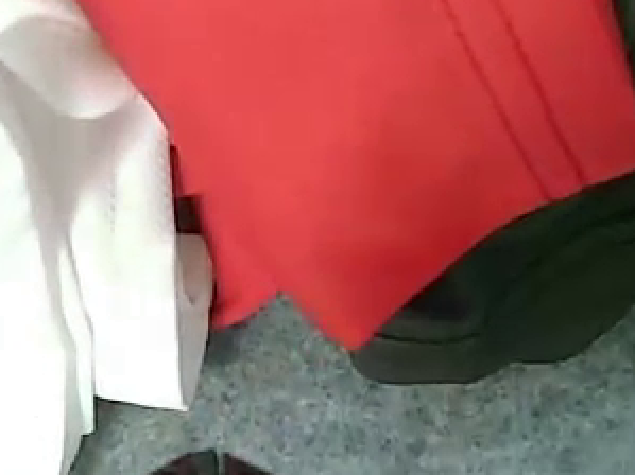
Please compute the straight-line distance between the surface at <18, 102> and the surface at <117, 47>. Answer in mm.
17

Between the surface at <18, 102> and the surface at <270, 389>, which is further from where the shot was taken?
surface at <270, 389>

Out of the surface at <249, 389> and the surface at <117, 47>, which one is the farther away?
surface at <249, 389>

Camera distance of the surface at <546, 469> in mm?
191

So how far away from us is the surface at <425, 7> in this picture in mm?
127

